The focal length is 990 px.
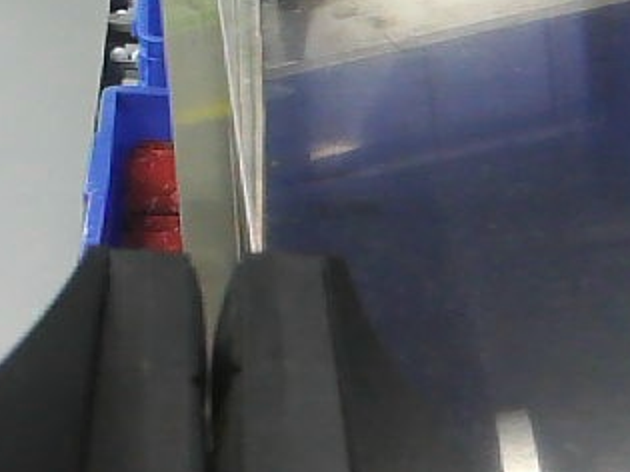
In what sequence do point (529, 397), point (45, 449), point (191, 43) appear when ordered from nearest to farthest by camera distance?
point (45, 449) → point (529, 397) → point (191, 43)

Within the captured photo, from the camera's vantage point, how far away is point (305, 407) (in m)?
0.089

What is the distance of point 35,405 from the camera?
8.4cm

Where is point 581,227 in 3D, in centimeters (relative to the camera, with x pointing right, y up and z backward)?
(9.4, 0.4, -37.2)

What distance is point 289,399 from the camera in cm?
8.9

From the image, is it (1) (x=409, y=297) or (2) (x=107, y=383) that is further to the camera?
(1) (x=409, y=297)

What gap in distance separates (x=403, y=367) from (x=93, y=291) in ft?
0.704

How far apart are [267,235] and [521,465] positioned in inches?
5.01

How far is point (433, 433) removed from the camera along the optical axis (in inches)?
3.43

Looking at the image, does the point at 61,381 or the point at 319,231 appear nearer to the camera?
the point at 61,381

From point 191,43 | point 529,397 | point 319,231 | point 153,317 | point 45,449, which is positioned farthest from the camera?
point 191,43

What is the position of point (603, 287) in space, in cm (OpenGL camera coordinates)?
(9.2, -1.5, -34.2)

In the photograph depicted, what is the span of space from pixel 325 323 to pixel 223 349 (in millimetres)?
10

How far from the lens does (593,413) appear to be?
29.7 centimetres

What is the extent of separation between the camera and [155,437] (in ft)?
0.275

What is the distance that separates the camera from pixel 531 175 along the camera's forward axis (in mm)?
391

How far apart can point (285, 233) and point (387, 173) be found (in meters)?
0.055

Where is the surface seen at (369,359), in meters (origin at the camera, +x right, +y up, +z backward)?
(0.005, -0.011, -0.097)

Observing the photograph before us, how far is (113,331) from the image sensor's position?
0.097m

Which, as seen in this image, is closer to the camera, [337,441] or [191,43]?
[337,441]

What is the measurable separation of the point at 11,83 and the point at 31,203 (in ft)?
1.682

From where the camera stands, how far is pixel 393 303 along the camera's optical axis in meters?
0.336

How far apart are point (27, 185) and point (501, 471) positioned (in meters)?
1.701
